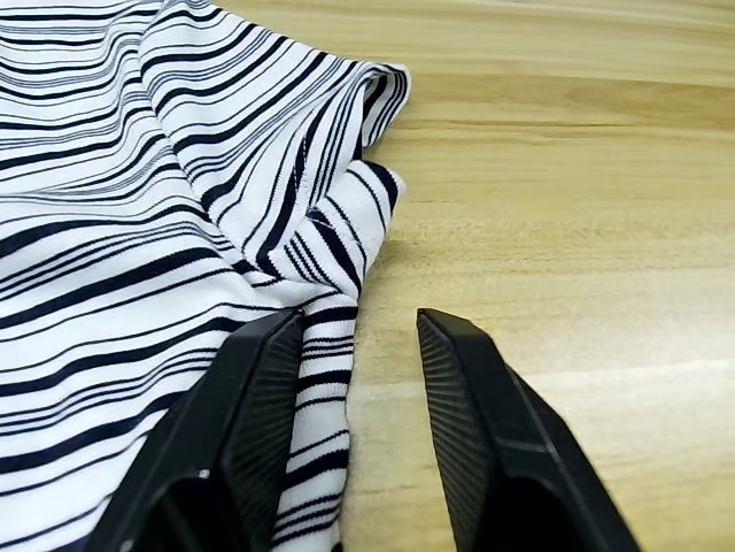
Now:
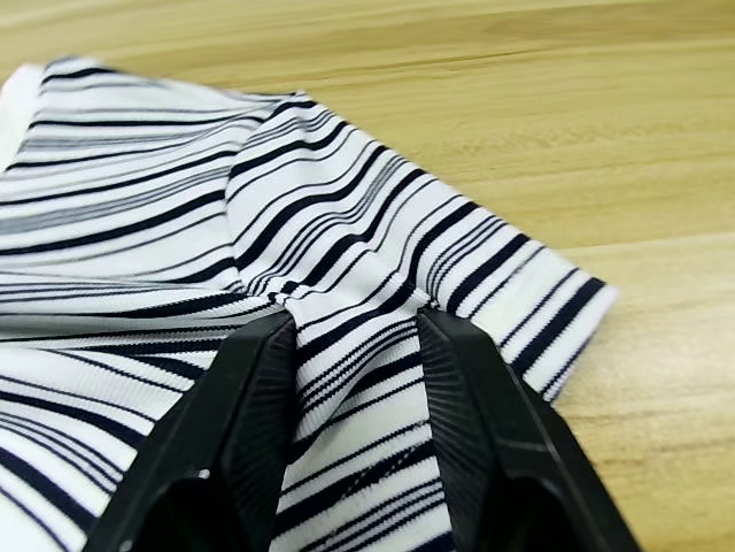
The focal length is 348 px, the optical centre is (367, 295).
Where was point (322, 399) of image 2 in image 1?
moved
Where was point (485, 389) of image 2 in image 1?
on the gripper
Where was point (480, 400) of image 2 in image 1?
on the gripper
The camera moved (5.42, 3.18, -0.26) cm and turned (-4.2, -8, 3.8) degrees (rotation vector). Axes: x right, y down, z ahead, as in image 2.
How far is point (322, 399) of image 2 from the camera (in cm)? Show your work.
Match in image 1: it moved, so can't triangulate
Depth by eye ≈ 8.8 cm
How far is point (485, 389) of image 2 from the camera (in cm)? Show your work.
Match in image 1: it moves with the camera, so can't triangulate
Depth by eye ≈ 6.2 cm
